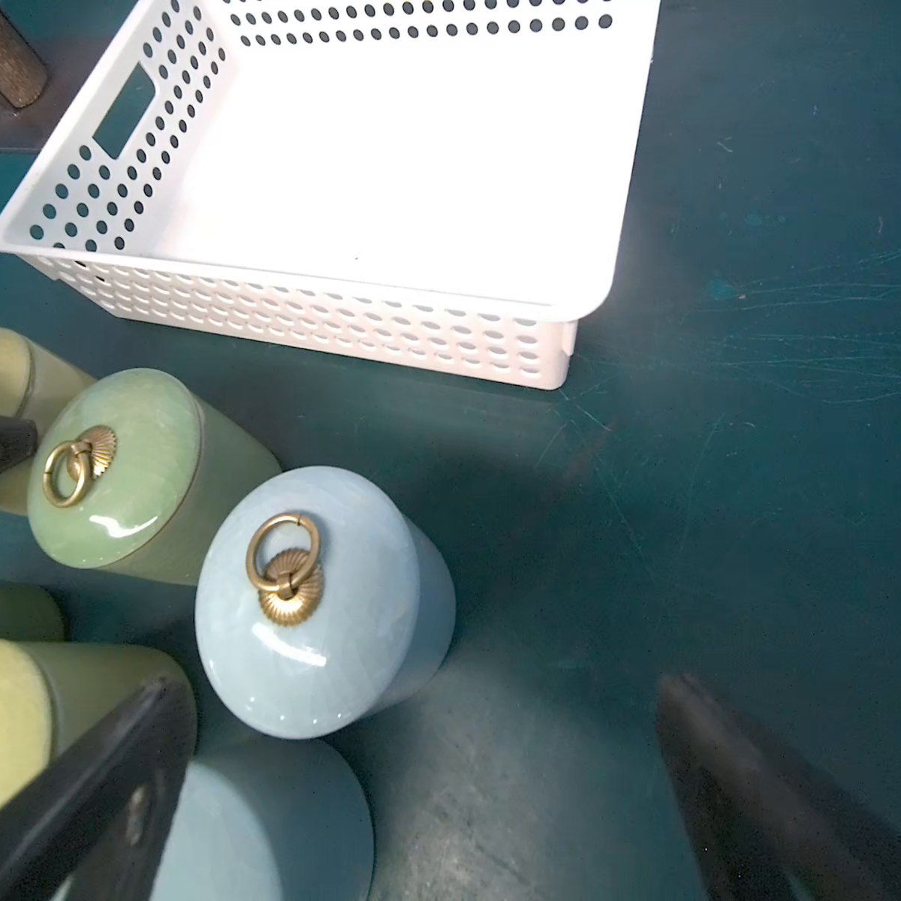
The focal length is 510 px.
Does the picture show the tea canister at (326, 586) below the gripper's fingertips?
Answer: No
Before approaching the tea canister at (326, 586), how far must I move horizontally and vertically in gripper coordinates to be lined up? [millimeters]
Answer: Left: 29mm and down: 27mm
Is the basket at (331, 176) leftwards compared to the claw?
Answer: Yes
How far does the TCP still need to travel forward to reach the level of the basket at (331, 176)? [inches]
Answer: 13.2in
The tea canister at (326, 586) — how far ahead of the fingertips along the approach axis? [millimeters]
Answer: 62mm
